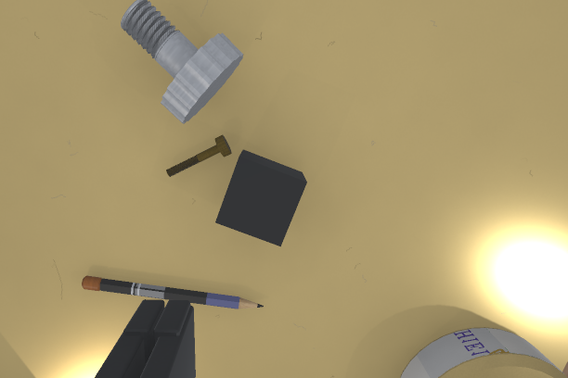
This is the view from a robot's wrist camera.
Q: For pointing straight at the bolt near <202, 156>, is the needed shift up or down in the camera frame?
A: up
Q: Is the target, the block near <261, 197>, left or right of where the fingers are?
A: right
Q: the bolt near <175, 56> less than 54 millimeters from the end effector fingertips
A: no
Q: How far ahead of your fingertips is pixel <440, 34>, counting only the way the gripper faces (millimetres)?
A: 112 millimeters
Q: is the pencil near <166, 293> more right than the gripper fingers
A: no
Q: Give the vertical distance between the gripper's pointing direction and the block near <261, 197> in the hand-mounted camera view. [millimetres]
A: up 23 millimeters
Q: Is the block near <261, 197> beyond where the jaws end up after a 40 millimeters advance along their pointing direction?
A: yes
